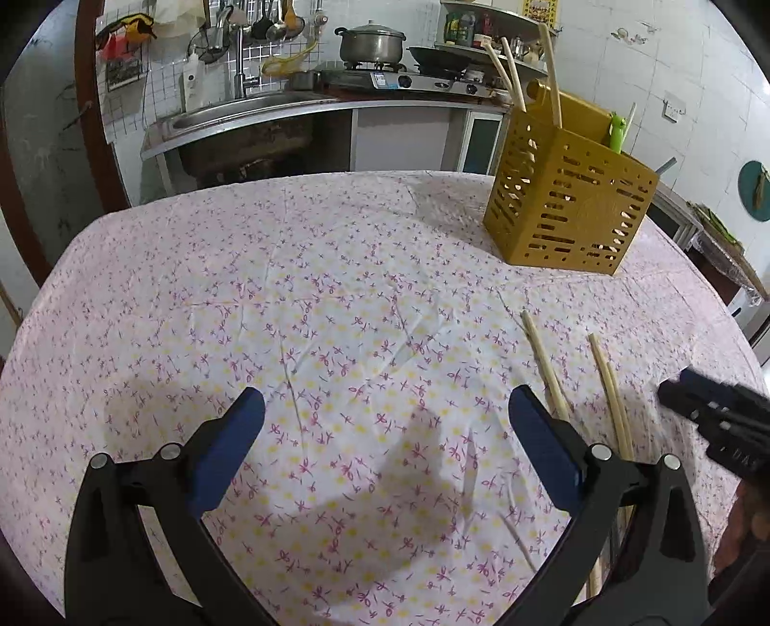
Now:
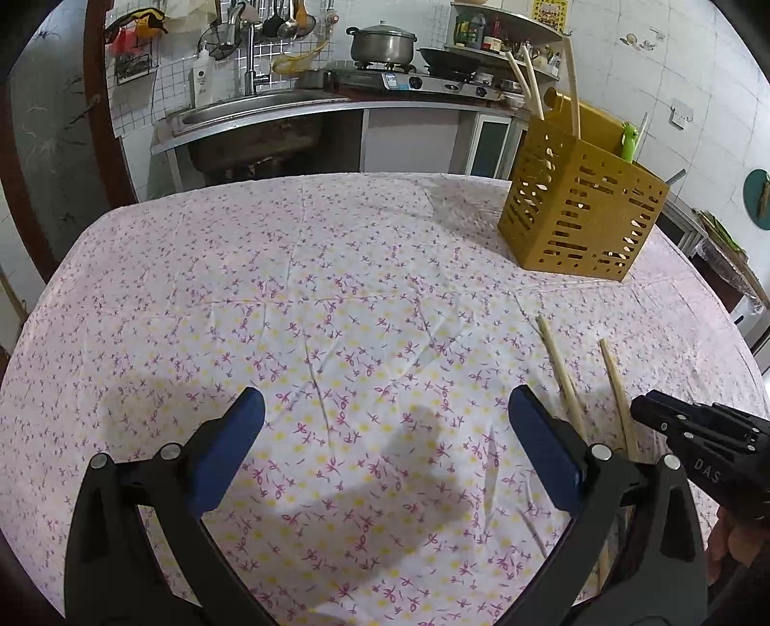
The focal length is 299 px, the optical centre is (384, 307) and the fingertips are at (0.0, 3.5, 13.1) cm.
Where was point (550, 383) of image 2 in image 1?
[534, 382]
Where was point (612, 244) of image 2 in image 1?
[602, 236]
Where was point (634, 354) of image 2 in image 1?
[626, 349]
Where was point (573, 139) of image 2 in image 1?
[555, 128]
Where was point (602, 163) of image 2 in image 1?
[587, 153]
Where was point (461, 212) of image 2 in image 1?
[445, 208]
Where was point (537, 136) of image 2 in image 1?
[519, 128]
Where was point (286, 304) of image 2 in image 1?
[263, 305]
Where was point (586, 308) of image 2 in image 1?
[574, 303]
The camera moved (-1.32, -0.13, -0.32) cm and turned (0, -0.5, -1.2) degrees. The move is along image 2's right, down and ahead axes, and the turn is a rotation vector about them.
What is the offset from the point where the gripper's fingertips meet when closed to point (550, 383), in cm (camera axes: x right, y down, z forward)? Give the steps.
Same point in image 1: (534, 382)
Lens distortion: too large to triangulate
Estimated depth ≈ 16.7 cm
Right of the camera ≈ 10.7 cm
Down from the camera ≈ 5.0 cm
Offset = (right, down, depth) - fingertips = (10.7, 5.0, 16.7) - (0.0, 3.5, 13.1) = (10.7, 1.5, 3.6) cm
Is that point where the fingertips would close? no
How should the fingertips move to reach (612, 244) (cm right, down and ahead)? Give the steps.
Same point in image 1: (602, 236)
Lens distortion: too large to triangulate
Estimated depth ≈ 22.7 cm
Right of the camera ≈ 22.7 cm
Down from the camera ≈ -6.2 cm
Offset = (right, down, depth) - fingertips = (22.7, -6.2, 22.7) - (0.0, 3.5, 13.1) = (22.7, -9.7, 9.6) cm
Is that point where the fingertips would close? no
